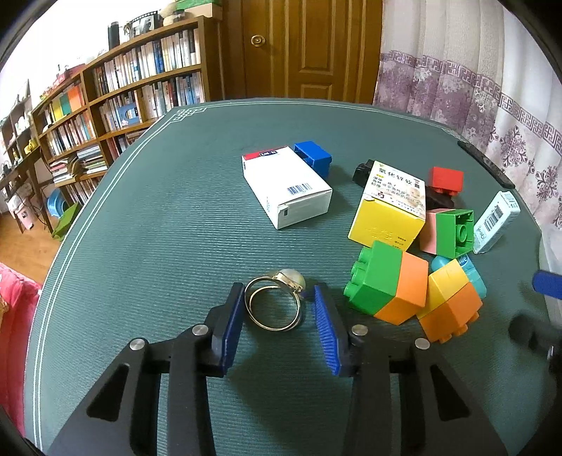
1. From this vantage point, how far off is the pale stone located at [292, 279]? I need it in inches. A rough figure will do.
around 5 in
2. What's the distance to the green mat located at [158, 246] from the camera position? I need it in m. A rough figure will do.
around 0.15 m
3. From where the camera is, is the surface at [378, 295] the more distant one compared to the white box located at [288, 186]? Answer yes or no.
no
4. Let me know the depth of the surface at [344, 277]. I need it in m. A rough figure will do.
around 0.14 m
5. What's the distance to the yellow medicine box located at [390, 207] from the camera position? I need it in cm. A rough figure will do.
around 12 cm
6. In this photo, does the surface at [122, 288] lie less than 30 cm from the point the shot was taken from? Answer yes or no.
yes
